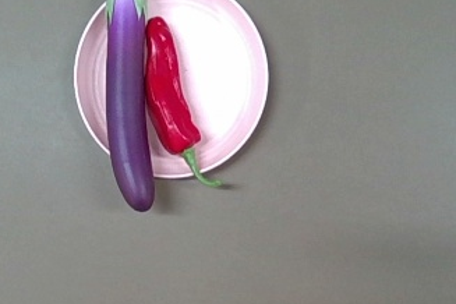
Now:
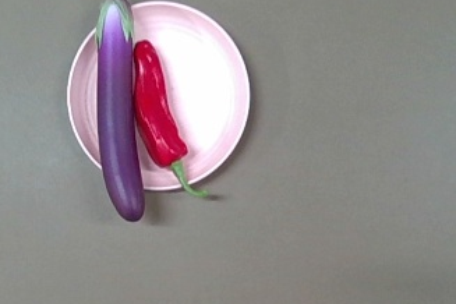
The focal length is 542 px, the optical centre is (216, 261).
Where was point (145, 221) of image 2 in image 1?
[154, 209]
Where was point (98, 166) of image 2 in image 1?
[105, 151]
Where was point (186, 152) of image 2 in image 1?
[199, 139]
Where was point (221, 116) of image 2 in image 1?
[236, 101]
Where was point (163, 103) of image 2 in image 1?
[176, 86]
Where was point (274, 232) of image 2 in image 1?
[288, 224]
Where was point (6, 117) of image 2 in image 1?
[8, 96]
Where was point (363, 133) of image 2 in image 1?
[386, 123]
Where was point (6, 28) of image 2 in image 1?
out of view
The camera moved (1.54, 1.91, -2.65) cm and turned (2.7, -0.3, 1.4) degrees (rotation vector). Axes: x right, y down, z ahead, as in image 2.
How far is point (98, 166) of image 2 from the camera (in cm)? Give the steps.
Match in image 1: (105, 151)
Lens distortion: small
With the camera's turn undone = (105, 151) rotated by (-2.7, 0.3, -1.4) degrees = (107, 180)
Shift in y = 180 − 166 = 14 px
Pixels from centre = 180 − 261 = -81 px
Depth = (focal length × move down − pixels from centre × move ahead) ÷ shift = (542 × 1.91 − (-81) × (-2.65)) ÷ 14 = (1035.22 − 214.65) ÷ 14 = 820.57 ÷ 14 = 58.6 cm
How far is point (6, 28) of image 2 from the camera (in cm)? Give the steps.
Match in image 1: out of view, so can't triangulate
Depth by eye ≈ 60.5 cm
